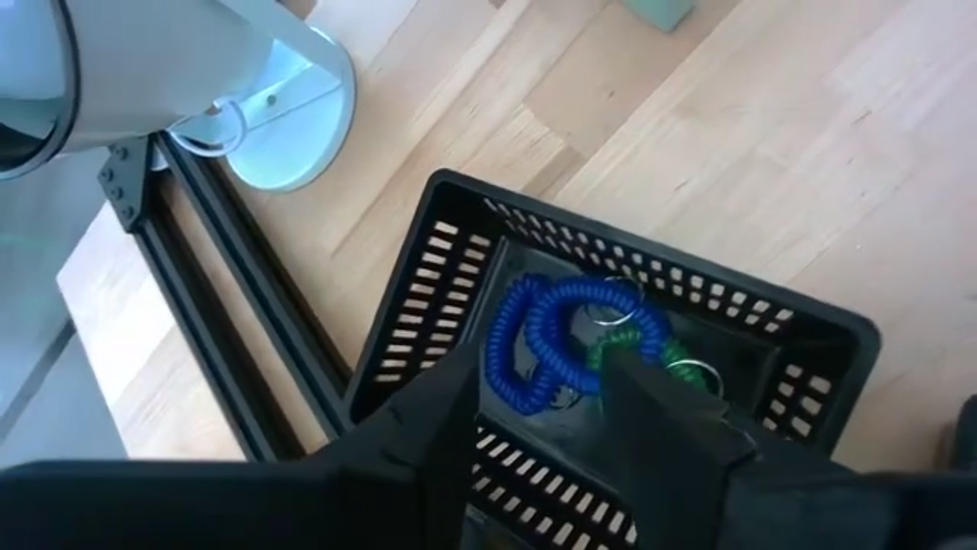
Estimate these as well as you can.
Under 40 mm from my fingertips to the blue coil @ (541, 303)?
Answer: No.
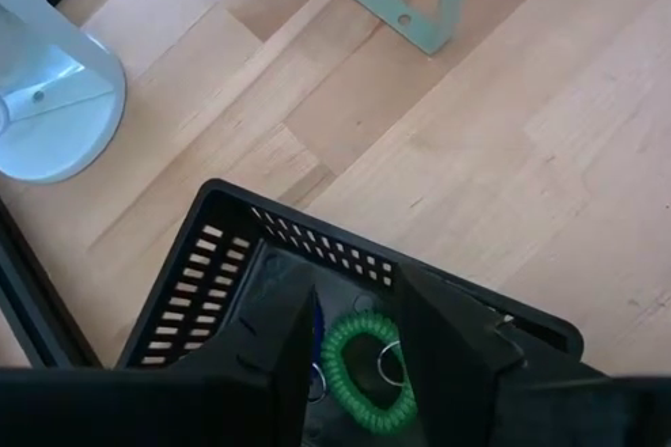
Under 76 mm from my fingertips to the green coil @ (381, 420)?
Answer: No.
